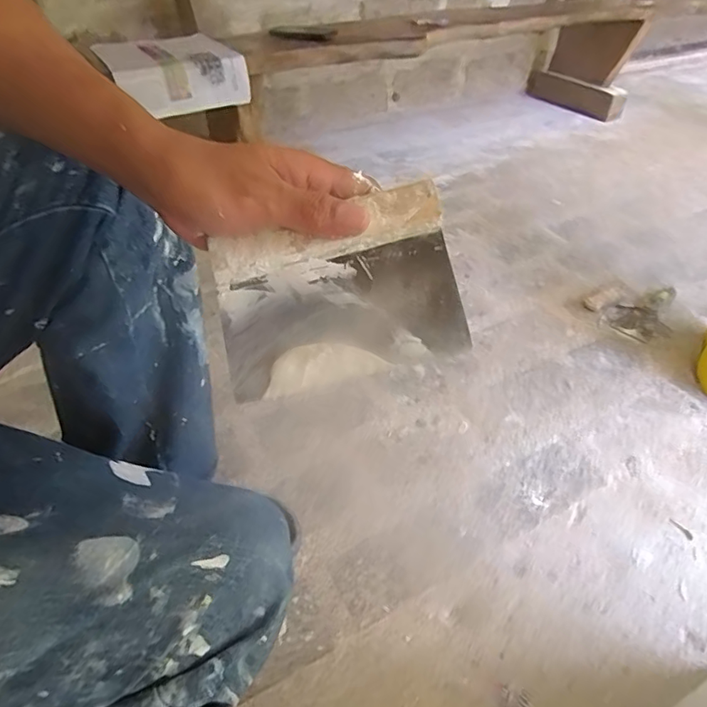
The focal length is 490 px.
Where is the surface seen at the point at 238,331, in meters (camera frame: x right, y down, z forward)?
(-0.072, -0.014, 0.312)

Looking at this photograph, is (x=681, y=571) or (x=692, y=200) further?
(x=692, y=200)

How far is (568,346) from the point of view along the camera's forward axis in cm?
94.6

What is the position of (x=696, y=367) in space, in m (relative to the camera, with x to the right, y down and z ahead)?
(0.600, 0.025, 0.867)

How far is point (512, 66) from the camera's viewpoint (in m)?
1.922

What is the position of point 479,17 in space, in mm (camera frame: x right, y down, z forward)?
(353, -944, 1392)

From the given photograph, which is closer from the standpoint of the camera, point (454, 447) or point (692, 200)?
point (454, 447)

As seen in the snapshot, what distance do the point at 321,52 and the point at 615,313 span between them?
85.1 cm

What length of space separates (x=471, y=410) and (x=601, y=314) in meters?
0.392

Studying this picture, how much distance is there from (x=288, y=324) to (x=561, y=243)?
1124mm

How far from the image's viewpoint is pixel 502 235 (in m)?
1.285

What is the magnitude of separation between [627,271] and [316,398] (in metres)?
0.806

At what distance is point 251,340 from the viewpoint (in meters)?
0.310

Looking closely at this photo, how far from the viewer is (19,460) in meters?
0.371

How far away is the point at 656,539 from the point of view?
0.659 metres

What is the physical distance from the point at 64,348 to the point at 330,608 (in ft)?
1.384

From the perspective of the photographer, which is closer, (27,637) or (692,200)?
(27,637)

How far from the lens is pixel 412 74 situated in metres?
1.783

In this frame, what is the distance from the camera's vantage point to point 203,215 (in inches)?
11.33

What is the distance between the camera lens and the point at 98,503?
361mm

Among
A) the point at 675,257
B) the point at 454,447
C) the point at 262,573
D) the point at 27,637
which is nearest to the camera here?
the point at 27,637

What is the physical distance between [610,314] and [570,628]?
2.113 feet

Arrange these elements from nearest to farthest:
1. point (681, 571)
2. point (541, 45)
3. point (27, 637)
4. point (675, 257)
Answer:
point (27, 637), point (681, 571), point (675, 257), point (541, 45)
